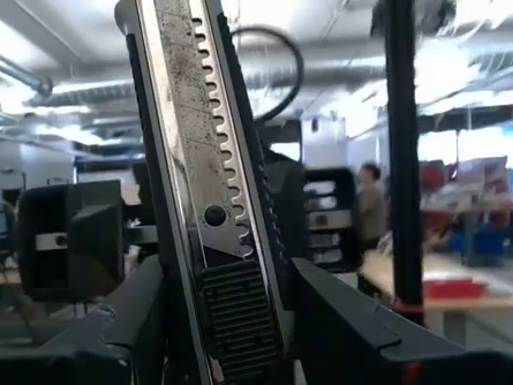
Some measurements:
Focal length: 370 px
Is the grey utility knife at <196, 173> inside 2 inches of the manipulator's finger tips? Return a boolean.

True

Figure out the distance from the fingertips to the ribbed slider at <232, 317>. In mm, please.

Approx. 19 millimeters

